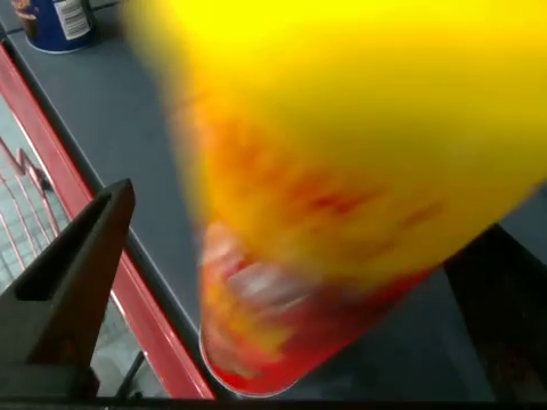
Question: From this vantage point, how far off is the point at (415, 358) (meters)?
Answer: 0.229 metres

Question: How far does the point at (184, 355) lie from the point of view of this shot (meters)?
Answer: 0.213 metres

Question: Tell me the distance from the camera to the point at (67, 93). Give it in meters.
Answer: 0.313 metres

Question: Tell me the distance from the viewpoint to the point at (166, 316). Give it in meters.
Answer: 0.222 metres

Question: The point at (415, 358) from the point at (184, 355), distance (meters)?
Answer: 0.137 metres

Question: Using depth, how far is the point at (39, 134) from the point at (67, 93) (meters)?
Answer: 0.043 metres

